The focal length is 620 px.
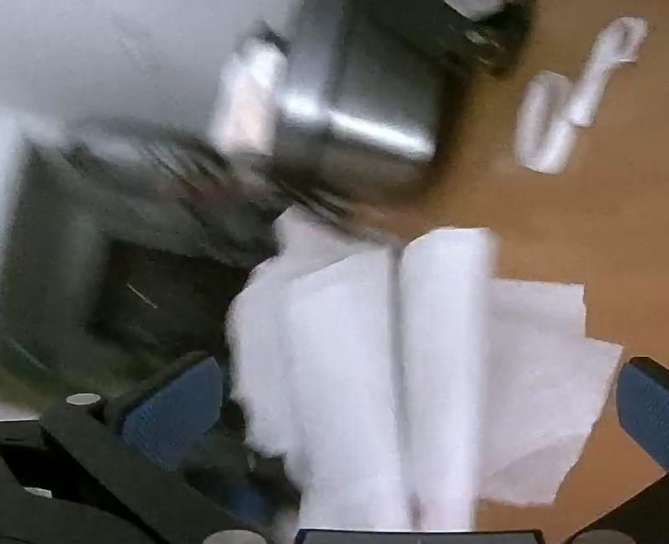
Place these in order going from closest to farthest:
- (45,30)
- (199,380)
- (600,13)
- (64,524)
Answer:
1. (64,524)
2. (199,380)
3. (600,13)
4. (45,30)

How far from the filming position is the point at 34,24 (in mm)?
1763

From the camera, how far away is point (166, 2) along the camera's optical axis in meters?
1.557

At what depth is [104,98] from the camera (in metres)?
2.306

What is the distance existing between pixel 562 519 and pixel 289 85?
18.15 inches

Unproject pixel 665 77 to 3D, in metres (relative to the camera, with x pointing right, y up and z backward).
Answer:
(0.200, 0.118, -0.329)

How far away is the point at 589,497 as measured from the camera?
339 millimetres

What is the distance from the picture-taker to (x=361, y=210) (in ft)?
2.565

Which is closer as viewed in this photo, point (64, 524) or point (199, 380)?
point (64, 524)

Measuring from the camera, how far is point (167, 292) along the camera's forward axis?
423.4cm

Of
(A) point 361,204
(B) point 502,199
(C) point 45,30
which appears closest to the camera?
(B) point 502,199

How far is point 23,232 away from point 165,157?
1.186 m

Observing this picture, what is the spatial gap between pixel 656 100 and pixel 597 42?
93mm

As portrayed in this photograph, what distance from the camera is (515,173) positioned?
0.513 meters

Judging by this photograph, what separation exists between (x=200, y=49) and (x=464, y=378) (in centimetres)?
186.7

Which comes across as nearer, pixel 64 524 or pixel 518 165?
pixel 64 524

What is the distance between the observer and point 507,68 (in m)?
0.548

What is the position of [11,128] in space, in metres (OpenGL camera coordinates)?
(-1.629, 0.672, -2.757)

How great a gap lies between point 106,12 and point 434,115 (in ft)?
4.647

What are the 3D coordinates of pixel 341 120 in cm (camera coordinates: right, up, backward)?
(0.5, 14.9, -60.9)

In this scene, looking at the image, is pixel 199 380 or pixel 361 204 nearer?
pixel 199 380

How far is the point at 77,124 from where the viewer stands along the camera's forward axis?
8.597ft

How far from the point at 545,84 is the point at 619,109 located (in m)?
0.106
